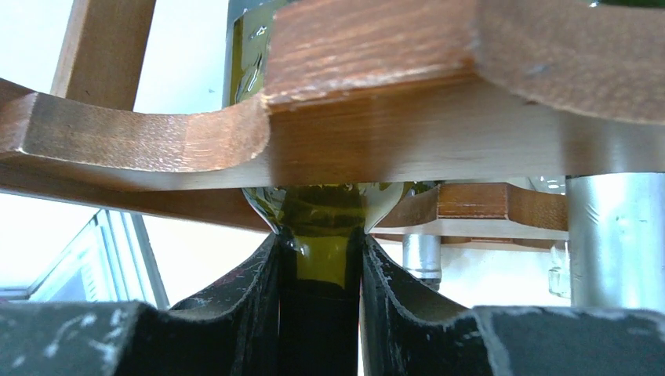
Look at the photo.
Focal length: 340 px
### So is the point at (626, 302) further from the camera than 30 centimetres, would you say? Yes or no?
No

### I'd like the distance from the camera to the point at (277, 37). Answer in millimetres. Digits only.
51

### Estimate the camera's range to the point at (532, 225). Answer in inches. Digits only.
5.0

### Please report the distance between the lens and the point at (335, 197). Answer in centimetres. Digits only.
10.9

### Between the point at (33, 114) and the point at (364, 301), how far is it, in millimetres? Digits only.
96

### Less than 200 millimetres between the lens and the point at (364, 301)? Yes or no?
Yes

